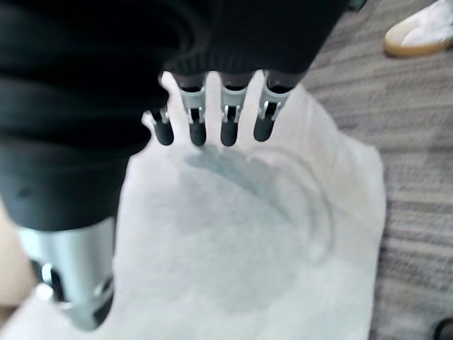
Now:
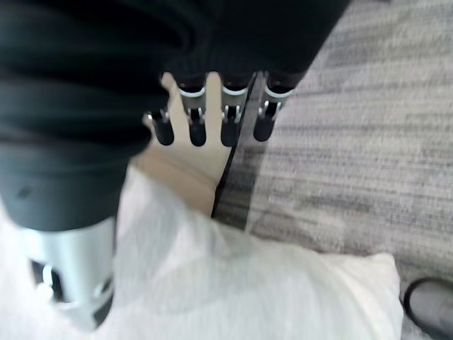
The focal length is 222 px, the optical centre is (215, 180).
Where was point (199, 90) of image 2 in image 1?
on the gripper
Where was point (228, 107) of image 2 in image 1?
on the gripper
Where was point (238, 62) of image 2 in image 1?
on the gripper
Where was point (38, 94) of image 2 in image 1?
on the gripper
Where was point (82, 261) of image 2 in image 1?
on the gripper
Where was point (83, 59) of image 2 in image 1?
on the gripper
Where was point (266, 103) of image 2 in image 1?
on the gripper
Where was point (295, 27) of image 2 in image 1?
on the gripper
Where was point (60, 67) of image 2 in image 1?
on the gripper
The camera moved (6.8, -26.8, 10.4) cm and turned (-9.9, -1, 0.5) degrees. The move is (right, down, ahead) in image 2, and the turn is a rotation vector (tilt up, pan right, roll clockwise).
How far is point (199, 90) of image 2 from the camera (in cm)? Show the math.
Same point in image 1: it moves with the camera, so can't triangulate
Depth ≈ 13.6 cm
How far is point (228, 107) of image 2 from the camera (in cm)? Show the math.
Same point in image 1: it moves with the camera, so can't triangulate
Depth ≈ 15.6 cm
